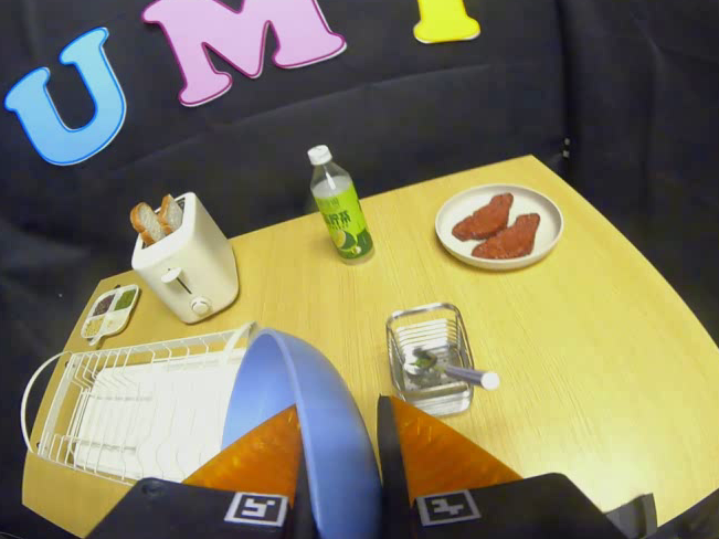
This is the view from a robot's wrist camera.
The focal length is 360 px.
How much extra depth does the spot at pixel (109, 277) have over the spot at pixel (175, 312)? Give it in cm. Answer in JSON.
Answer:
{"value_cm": 24.6}
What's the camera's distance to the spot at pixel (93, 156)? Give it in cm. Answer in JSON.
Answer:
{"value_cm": 60.2}
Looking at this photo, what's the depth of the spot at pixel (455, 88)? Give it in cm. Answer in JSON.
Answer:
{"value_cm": 67.4}
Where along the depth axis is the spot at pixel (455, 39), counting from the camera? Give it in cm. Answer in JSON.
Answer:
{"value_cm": 59.2}
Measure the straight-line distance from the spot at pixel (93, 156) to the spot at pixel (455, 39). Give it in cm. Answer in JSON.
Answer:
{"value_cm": 84.0}
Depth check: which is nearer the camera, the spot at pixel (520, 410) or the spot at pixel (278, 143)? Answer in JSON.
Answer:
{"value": "spot at pixel (520, 410)"}
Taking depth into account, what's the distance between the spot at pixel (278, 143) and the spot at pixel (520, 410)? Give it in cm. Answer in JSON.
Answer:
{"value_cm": 68.4}
